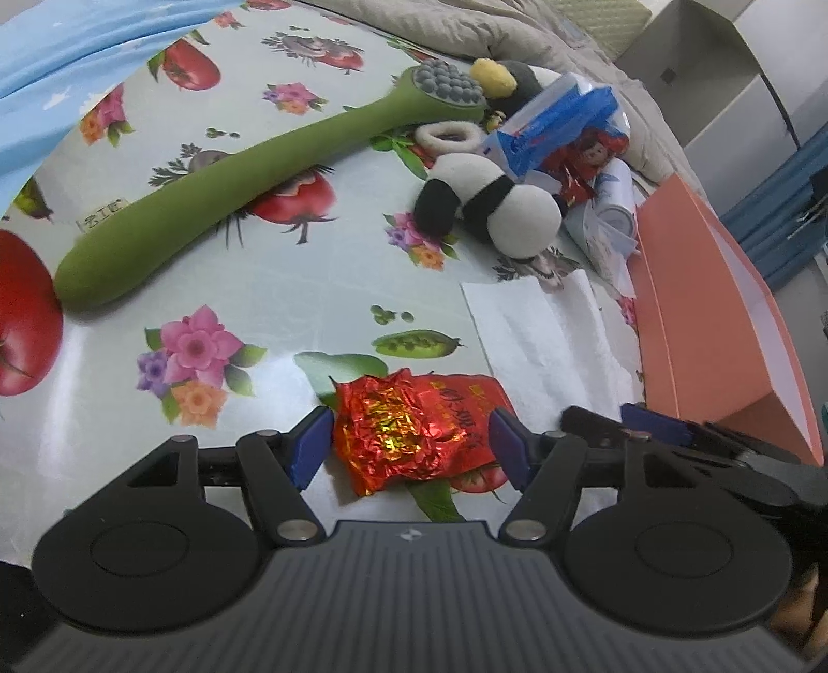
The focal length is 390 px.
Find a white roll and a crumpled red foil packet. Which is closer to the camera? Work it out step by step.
White roll: pixel (616, 206), depth: about 38.0 cm
Crumpled red foil packet: pixel (408, 430), depth: about 15.0 cm
Compare the depths: 15.0 < 38.0
Closer: crumpled red foil packet
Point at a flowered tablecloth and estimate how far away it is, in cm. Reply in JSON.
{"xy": [291, 291], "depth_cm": 19.7}
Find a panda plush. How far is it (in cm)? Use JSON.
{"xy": [496, 201], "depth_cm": 25.9}
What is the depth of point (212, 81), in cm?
25.1
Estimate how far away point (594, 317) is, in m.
0.276
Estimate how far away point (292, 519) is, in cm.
6.1
